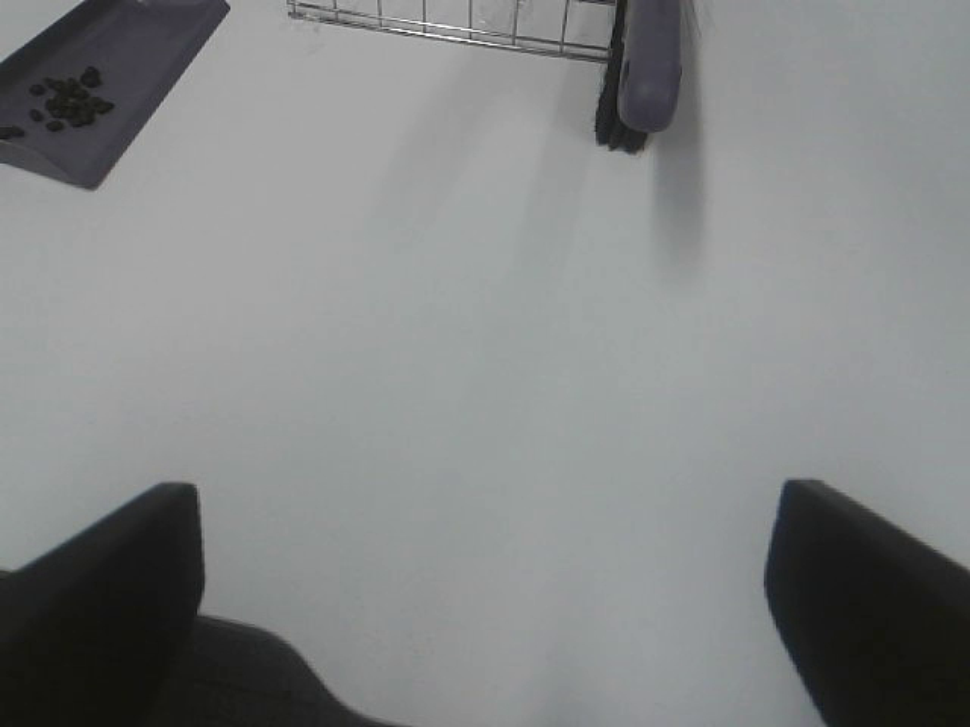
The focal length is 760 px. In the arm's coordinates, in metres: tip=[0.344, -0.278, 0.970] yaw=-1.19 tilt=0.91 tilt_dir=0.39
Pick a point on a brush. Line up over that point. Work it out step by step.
Brush: pixel (646, 68)
Where the gripper would land: (478, 700)
Gap right in the image ~ 0.078 m
Gap up in the image ~ 0.257 m
Image right, in the arm's axes = (cos(yaw), sin(yaw)) = (cos(-1.19), sin(-1.19)) = (0.372, -0.928)
Image up, in the arm's axes = (-sin(yaw), cos(yaw)) = (0.928, 0.372)
Move = gap right * image right + gap up * image up = 0.078 * (0.372, -0.928) + 0.257 * (0.928, 0.372) = (0.268, 0.023) m
Goal = tip + move = (0.344, -0.278) + (0.268, 0.023) = (0.612, -0.255) m
Distance to move = sqrt(0.268**2 + 0.023**2) = 0.269 m
Lined up already (within 0.02 m)? 0.269 >= 0.02, so no
